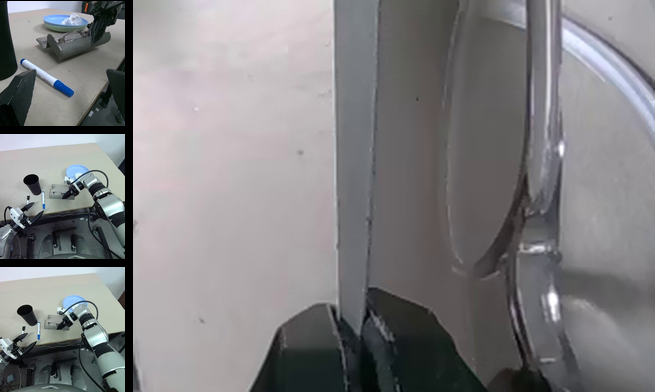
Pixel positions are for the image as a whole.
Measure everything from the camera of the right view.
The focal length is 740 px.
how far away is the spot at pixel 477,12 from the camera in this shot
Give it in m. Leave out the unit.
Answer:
0.143
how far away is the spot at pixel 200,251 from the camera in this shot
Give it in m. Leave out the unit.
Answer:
0.164
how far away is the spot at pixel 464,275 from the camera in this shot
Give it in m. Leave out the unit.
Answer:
0.131
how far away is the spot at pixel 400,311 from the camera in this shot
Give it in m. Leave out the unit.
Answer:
0.087
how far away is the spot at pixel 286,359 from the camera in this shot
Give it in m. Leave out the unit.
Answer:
0.074
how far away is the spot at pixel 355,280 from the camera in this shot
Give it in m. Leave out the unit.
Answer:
0.091
